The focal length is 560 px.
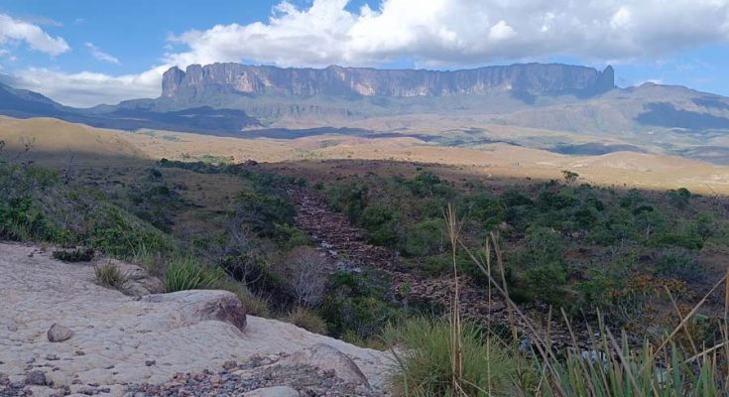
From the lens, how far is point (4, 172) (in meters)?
13.0

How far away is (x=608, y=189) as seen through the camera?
50.5 meters

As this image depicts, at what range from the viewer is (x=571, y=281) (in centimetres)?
1905

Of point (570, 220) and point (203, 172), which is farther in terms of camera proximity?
point (203, 172)

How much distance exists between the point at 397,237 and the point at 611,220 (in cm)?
1148

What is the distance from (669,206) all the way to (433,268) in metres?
26.4

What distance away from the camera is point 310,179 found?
193ft

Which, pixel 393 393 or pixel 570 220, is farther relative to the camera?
pixel 570 220

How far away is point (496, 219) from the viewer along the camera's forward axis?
94.9 feet

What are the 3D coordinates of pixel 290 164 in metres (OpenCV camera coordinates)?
(-9.83, -4.52, 73.81)

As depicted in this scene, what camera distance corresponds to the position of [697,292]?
16578 mm

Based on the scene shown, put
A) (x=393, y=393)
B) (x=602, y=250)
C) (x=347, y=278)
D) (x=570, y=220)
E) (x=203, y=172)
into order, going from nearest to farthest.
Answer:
(x=393, y=393) → (x=347, y=278) → (x=602, y=250) → (x=570, y=220) → (x=203, y=172)

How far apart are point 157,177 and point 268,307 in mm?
41867

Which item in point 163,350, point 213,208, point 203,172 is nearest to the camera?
point 163,350

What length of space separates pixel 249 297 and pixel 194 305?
254cm

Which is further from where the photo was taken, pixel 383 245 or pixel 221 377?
pixel 383 245

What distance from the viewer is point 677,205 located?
131 ft

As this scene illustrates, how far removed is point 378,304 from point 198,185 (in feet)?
113

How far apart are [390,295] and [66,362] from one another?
13560 mm

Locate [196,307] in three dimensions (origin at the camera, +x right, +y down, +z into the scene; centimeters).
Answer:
(-204, 132, 681)

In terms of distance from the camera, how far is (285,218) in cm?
2995

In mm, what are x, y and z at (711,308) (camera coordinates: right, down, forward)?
(9121, 2879, 14680)

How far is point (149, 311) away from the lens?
6.81m
